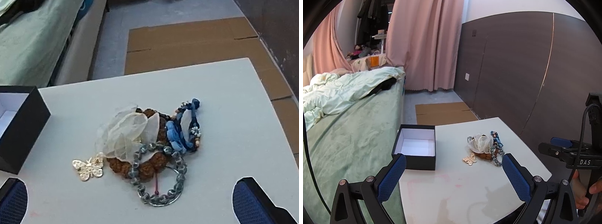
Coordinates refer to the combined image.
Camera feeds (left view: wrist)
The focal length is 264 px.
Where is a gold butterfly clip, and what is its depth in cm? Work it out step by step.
Location: (88, 168)
Edge pixels: (76, 171), (104, 164)
Apparent size = sqrt((104 - 76)**2 + (171 - 164)**2) = 29 px
Actual size ~ 3.5 cm
Depth = focal length * actual size / apparent size = 264 * 3.5 / 29 = 31.9 cm
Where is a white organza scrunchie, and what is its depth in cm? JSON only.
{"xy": [131, 130], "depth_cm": 28.6}
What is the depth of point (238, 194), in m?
0.101
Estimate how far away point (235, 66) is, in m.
0.376
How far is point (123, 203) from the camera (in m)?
0.267
